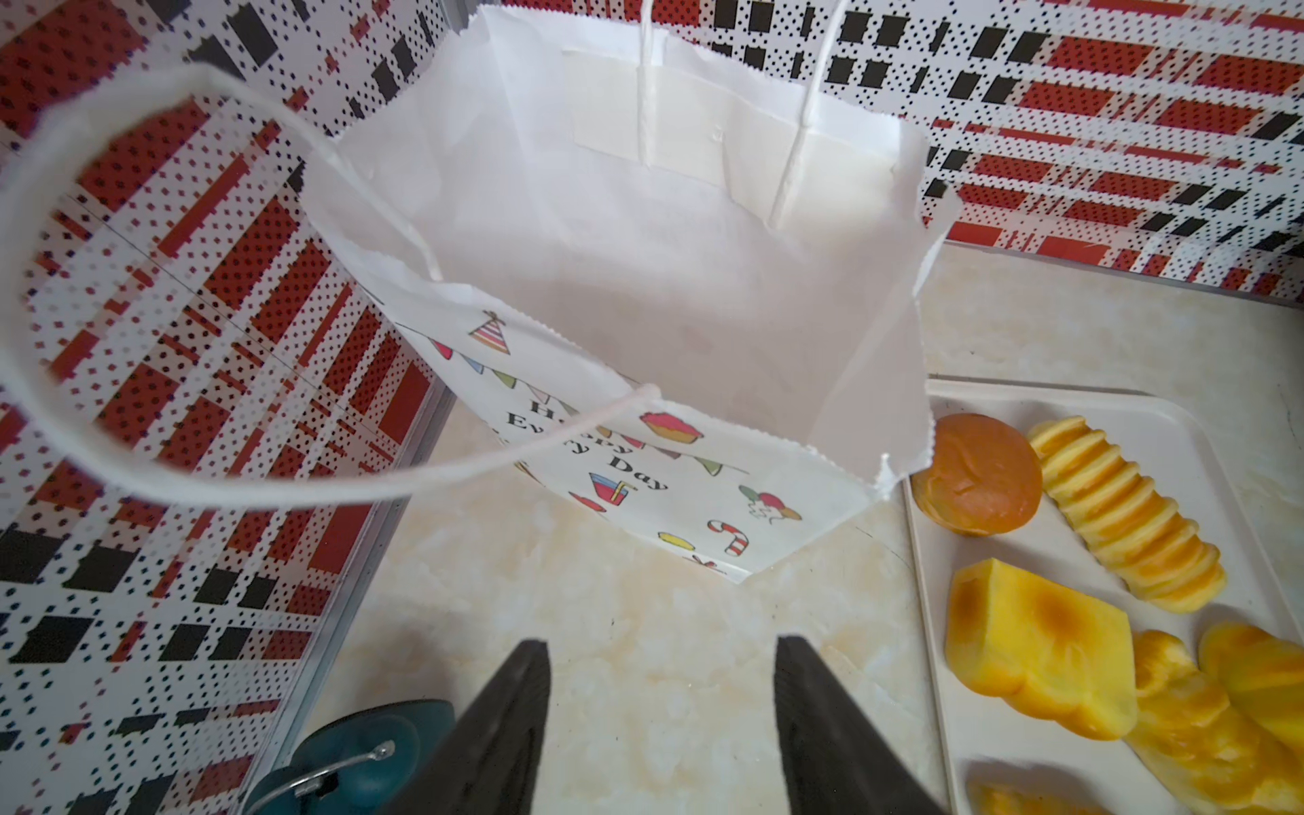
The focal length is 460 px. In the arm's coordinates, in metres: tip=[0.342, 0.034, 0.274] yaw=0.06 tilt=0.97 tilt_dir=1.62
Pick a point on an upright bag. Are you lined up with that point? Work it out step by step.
Upright bag: pixel (670, 246)
Where the gripper would land if lowered straight down: (652, 668)
Error right in the picture ≈ 0.009 m
Error up in the picture ≈ 0.209 m
Picture right, in the arm's axes = (cos(yaw), sin(yaw)) = (cos(0.06), sin(0.06)) = (0.998, 0.060)
Picture up, in the arm's axes = (-sin(yaw), cos(yaw)) = (-0.060, 0.998)
Move = error right × picture right + error up × picture up = 0.009 × (0.998, 0.060) + 0.209 × (-0.060, 0.998) = (-0.004, 0.209) m
New position = tip + move = (0.342, 0.034) + (-0.004, 0.209) = (0.338, 0.243) m
Distance to move = √((-0.004)² + 0.209²) = 0.209 m
Lined up (within 0.02 m)? 0.209 ≥ 0.02, so no
